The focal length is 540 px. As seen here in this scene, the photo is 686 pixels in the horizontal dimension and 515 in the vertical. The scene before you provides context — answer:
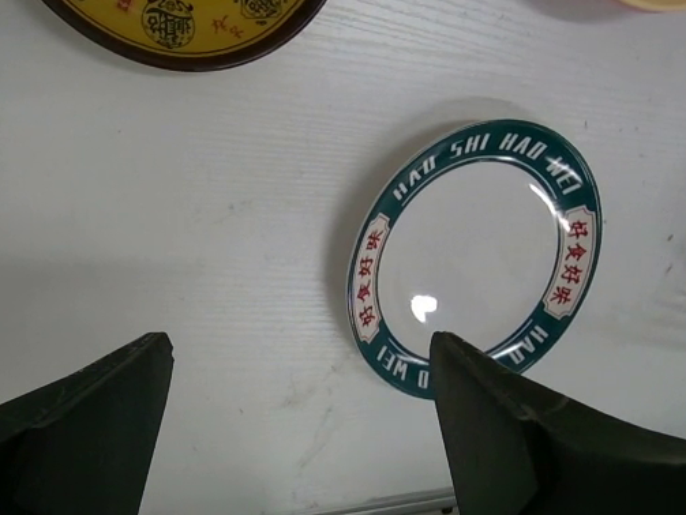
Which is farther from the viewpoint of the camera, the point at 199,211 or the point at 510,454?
the point at 199,211

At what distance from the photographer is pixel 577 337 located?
1.322ft

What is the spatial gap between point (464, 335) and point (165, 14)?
0.252 metres

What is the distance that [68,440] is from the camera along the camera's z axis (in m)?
0.086

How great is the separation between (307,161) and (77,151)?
4.34 inches

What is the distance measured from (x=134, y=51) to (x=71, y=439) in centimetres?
17.9

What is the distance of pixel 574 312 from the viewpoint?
366 millimetres

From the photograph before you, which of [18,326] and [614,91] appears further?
[614,91]

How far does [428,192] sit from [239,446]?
0.623ft

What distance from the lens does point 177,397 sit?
29.4cm

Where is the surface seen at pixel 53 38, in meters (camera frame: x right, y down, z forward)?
(-0.121, -0.092, 0.220)

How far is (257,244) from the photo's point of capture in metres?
0.284

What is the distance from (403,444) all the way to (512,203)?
0.590 feet

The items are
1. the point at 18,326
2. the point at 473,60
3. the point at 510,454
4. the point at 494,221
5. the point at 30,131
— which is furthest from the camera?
the point at 494,221

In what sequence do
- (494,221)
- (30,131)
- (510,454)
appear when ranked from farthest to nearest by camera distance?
(494,221) → (30,131) → (510,454)

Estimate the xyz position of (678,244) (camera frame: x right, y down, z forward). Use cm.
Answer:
(25.2, -0.9, 41.2)

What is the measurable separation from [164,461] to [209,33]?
23.4cm

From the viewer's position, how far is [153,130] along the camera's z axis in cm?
24.6

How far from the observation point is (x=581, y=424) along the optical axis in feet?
0.268

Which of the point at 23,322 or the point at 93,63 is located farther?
the point at 23,322

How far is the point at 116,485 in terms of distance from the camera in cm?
10.5

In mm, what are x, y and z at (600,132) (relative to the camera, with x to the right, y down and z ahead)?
(163, -79, 348)

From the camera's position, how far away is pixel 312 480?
35.1 centimetres
